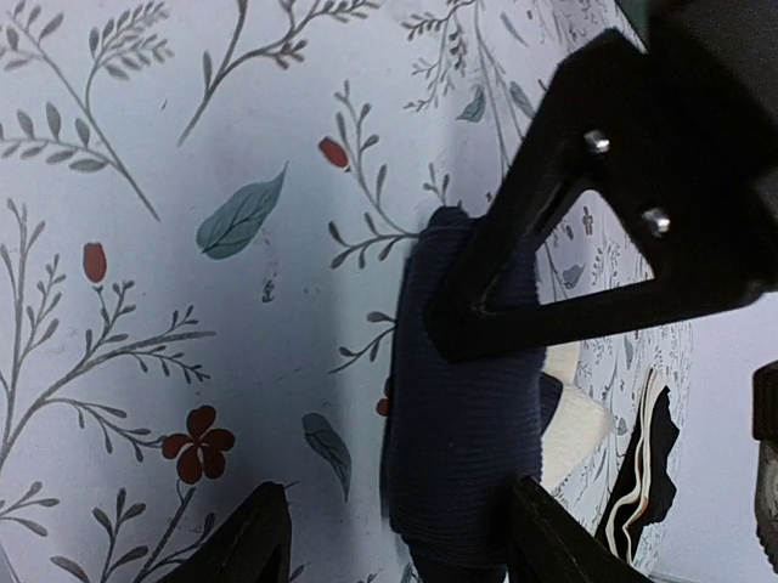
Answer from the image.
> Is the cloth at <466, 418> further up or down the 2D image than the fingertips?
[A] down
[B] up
[B]
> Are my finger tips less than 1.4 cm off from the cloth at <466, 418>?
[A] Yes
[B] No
[B]
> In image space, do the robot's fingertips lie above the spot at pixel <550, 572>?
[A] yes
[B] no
[A]
